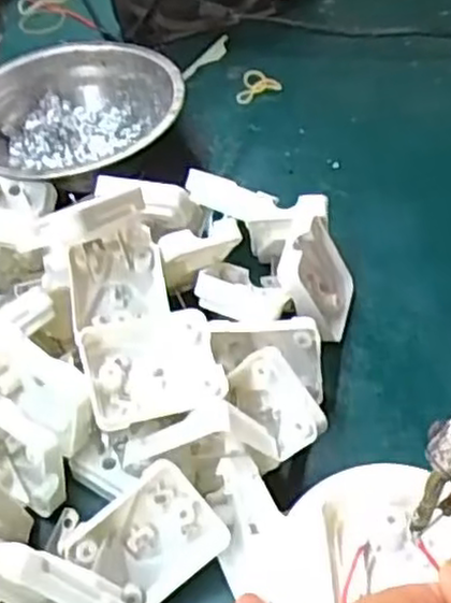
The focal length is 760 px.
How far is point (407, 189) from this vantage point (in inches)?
16.12

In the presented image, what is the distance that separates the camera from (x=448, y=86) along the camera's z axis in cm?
45.3

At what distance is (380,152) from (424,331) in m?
0.13

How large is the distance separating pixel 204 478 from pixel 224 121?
23.2 cm

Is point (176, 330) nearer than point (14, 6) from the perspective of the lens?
Yes

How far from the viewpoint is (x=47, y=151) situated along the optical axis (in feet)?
1.40

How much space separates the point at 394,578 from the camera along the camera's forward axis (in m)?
0.21

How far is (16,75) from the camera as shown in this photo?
452mm

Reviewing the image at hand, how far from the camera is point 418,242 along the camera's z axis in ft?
1.25

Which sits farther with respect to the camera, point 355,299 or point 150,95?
point 150,95

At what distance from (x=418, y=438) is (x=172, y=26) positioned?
33.7cm

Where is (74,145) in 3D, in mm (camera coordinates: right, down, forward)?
(-85, -88, 433)

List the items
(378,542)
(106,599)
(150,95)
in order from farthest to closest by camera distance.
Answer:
(150,95)
(106,599)
(378,542)

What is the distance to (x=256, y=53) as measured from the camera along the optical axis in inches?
19.18

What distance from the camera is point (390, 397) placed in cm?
31.7

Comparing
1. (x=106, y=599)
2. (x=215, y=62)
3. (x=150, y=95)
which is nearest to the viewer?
(x=106, y=599)

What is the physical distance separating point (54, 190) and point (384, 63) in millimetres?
222

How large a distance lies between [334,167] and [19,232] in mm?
172

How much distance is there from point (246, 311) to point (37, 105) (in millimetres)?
224

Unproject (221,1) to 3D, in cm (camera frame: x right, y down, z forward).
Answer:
(-0.3, -20.2, 51.2)

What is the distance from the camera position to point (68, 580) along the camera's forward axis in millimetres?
241

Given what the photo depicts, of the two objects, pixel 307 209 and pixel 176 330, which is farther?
pixel 307 209

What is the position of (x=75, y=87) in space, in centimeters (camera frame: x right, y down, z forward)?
(-9.1, -13.1, 46.6)
